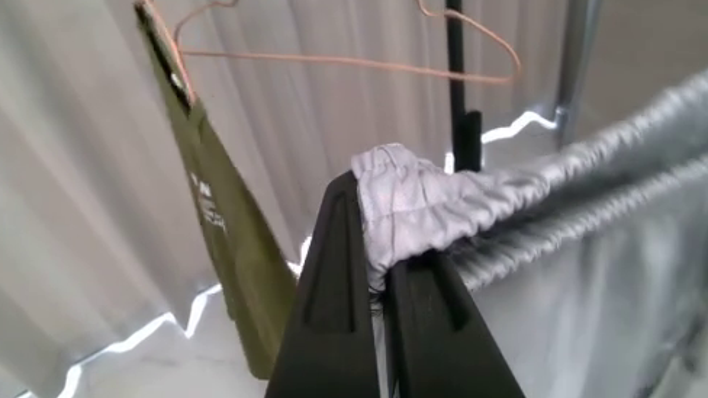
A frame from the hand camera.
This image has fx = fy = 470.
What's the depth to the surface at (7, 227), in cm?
about 106.8 cm
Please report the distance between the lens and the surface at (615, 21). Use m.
about 1.420 m
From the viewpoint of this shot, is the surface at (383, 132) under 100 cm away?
no
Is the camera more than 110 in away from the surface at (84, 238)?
no
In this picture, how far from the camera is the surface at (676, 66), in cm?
about 133.4 cm
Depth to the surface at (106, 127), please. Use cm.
about 108.9 cm
